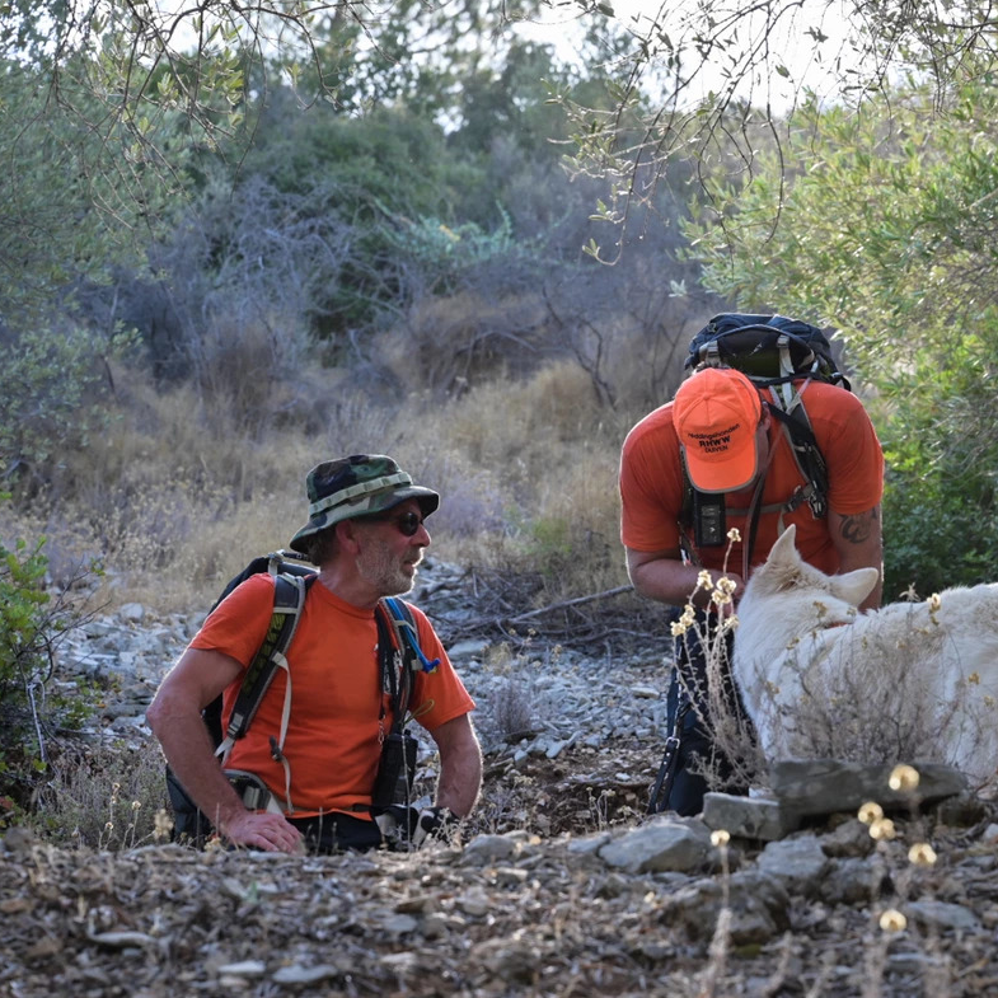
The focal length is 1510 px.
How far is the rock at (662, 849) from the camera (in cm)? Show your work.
Endpoints: (598, 849), (712, 847)
Physical span ~ 26.9 cm
Span in the image = sqrt((712 - 598)**2 + (849 - 847)**2) = 114 px
Distance = focal length * physical span / span in the image = 1510 * 26.9 / 114 = 356.3 cm
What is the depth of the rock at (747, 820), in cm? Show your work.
Endpoints: (702, 814), (792, 825)
Physical span ~ 21.7 cm
Span in the image = sqrt((792 - 702)**2 + (825 - 814)**2) = 91 px
Distance = focal length * physical span / span in the image = 1510 * 21.7 / 91 = 360.1 cm
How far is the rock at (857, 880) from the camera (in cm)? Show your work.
Endpoints: (821, 884), (885, 877)
Physical span ~ 13.9 cm
Span in the image = sqrt((885 - 821)**2 + (884 - 877)**2) = 64 px
Distance = focal length * physical span / span in the image = 1510 * 13.9 / 64 = 328.0 cm
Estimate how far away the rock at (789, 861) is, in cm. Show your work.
Endpoints: (756, 864), (830, 864)
Physical span ~ 16.3 cm
Span in the image = 830 - 756 = 74 px
Distance = focal length * physical span / span in the image = 1510 * 16.3 / 74 = 332.6 cm
